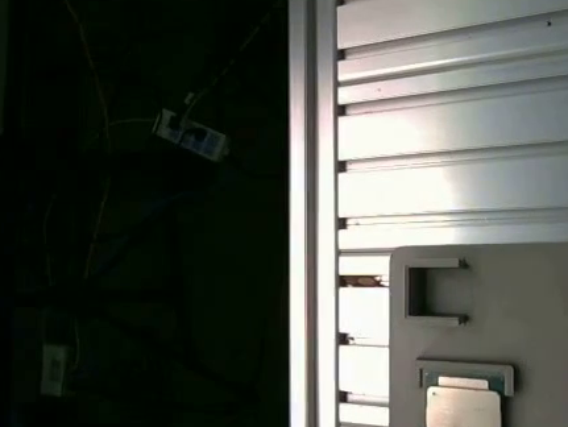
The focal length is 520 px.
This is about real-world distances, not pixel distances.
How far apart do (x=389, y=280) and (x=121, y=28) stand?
161.7 centimetres

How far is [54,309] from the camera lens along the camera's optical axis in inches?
69.23

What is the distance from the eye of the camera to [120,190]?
164.8 cm

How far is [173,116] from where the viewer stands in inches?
61.16

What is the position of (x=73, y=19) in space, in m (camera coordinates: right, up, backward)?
(-0.726, 0.666, -1.863)

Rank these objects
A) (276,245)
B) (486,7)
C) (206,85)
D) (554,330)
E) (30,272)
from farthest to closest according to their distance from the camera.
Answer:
(30,272)
(206,85)
(276,245)
(486,7)
(554,330)

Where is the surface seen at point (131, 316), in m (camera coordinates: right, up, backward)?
(-0.464, -0.315, -1.564)

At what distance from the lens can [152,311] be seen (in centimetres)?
151.9

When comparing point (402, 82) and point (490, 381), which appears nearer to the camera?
point (490, 381)

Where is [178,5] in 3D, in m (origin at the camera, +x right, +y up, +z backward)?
(-0.310, 0.607, -1.596)

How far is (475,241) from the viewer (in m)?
0.314

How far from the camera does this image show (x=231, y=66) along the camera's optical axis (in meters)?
1.463

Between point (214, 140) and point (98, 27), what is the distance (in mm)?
664

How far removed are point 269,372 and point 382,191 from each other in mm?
1046

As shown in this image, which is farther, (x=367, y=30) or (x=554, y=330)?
(x=367, y=30)

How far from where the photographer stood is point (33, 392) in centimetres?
177.3

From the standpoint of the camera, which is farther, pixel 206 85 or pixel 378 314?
pixel 206 85

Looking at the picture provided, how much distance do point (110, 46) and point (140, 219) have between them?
1.916ft

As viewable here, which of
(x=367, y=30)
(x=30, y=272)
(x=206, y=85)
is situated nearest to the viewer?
(x=367, y=30)

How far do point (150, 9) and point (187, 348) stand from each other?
3.373 ft

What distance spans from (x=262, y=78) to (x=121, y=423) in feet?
3.581

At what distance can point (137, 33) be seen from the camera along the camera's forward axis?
1670 mm

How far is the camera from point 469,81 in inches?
12.85
